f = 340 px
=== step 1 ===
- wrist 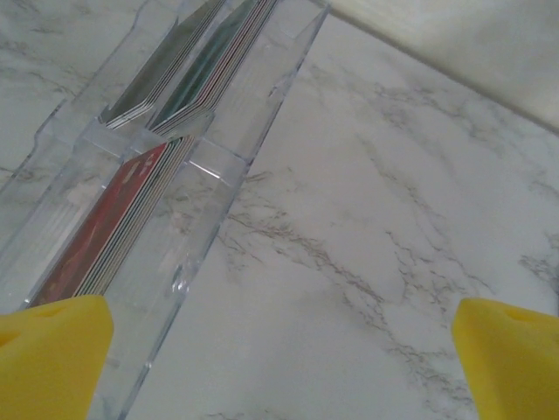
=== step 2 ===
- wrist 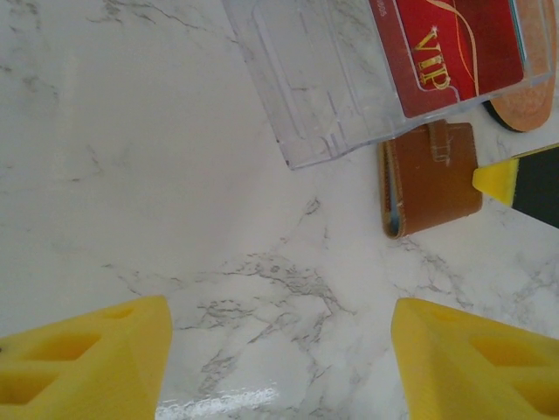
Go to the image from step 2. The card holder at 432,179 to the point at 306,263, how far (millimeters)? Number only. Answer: 117
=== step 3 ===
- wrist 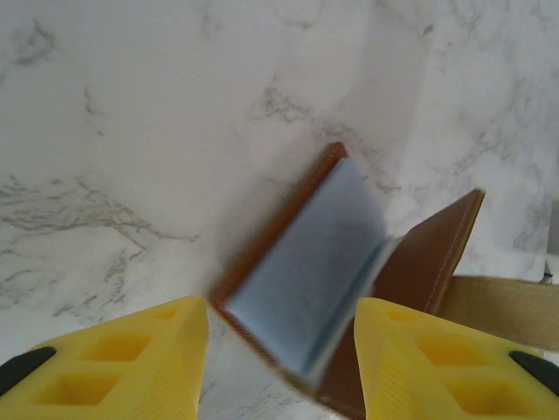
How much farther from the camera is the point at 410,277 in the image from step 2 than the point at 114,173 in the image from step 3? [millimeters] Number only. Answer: 146
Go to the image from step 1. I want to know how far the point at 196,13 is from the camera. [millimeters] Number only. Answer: 256
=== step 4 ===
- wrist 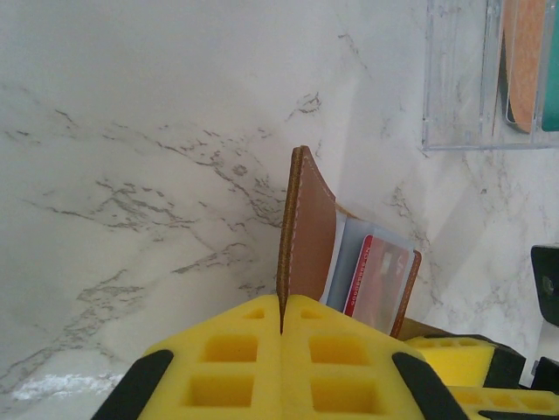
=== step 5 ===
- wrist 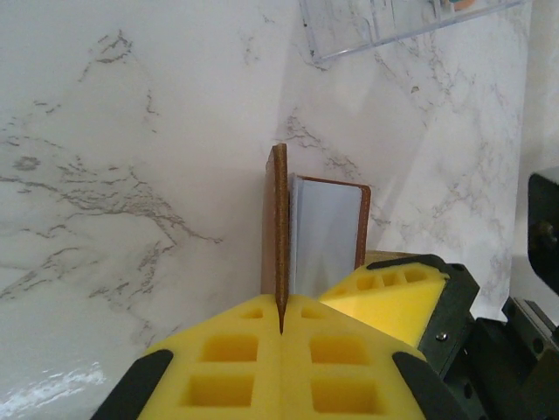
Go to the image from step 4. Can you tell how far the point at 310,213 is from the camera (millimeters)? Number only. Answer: 111
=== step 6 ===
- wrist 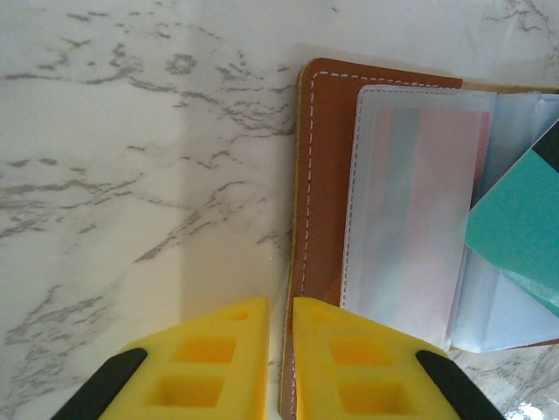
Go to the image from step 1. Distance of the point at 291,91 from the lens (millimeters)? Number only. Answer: 272
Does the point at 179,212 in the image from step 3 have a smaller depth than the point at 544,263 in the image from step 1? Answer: Yes
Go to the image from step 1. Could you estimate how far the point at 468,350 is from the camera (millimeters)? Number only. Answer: 88
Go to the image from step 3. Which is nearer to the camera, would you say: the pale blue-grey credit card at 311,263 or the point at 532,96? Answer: pale blue-grey credit card at 311,263
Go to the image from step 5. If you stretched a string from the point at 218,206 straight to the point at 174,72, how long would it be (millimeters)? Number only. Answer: 53
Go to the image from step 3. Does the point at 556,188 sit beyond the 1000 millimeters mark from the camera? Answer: No
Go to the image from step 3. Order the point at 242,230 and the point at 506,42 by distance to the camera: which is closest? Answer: point at 242,230
